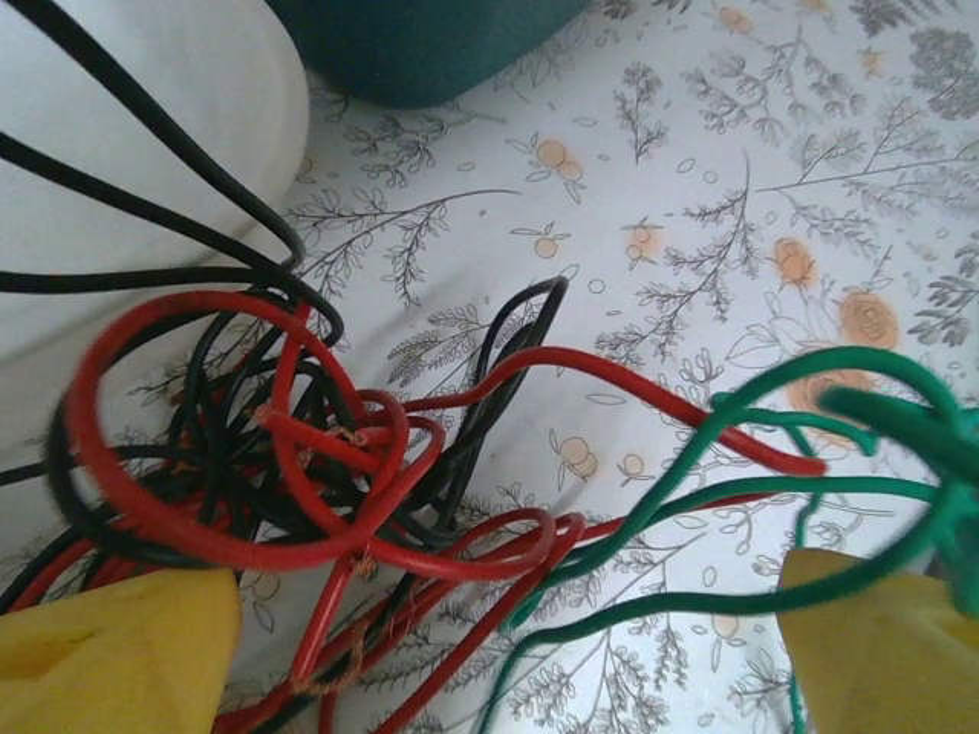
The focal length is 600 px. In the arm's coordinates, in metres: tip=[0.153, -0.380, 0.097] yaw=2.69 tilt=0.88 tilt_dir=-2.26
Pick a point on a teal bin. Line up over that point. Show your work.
Teal bin: pixel (389, 52)
Spot straight below the gripper: (432, 600)
Error right in the picture: about -0.023 m
Error up in the picture: about 0.158 m
Picture right, in the arm's axes = (cos(yaw), sin(yaw)) = (cos(2.69), sin(2.69)) = (-0.900, 0.436)
Picture up, in the arm's axes = (-sin(yaw), cos(yaw)) = (-0.436, -0.900)
Move = error right * picture right + error up * picture up = -0.023 * (-0.900, 0.436) + 0.158 * (-0.436, -0.900) = (-0.048, -0.152) m
Goal = tip + move = (0.153, -0.380) + (-0.048, -0.152) = (0.105, -0.532) m
Length of the move = sqrt((-0.048)^2 + (-0.152)^2) = 0.159 m
Lined up already (within 0.02 m)? 0.159 >= 0.02, so no
